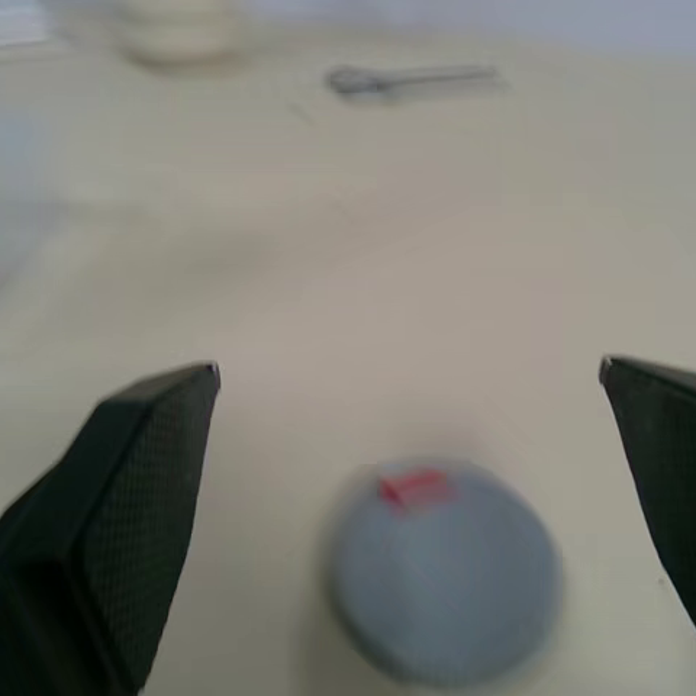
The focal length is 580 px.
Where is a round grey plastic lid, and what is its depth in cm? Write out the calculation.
Position in the image: (445, 566)
Edge pixels: (359, 494), (523, 658)
Span in the image = √((523 - 359)² + (658 - 494)²) = 232 px
Physical span ≈ 5.3 cm
Depth = focal length · physical span / span in the image = 580 · 5.3 / 232 = 13.2 cm
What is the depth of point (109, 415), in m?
0.070
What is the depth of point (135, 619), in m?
0.067
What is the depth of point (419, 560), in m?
0.135
